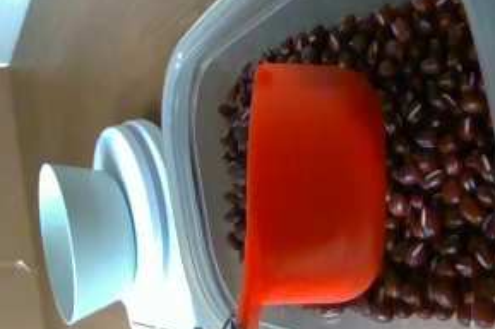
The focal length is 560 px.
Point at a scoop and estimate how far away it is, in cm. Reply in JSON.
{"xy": [314, 244], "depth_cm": 11.8}
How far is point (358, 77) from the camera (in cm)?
14.5
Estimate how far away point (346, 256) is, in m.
0.121
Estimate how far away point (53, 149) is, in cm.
84.0
